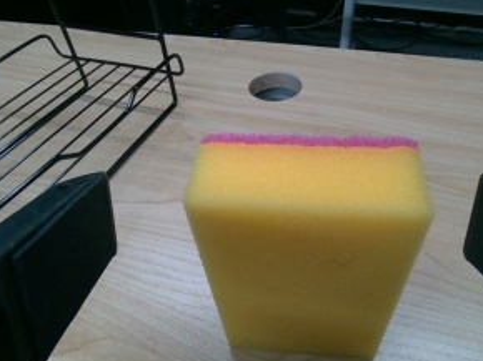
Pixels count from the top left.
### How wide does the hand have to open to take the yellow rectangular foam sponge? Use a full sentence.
The real-world width of the yellow rectangular foam sponge is close to 6.6 centimeters.

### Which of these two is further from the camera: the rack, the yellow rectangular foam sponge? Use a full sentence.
When the rack and the yellow rectangular foam sponge are compared by camera distance, the farther is the rack.

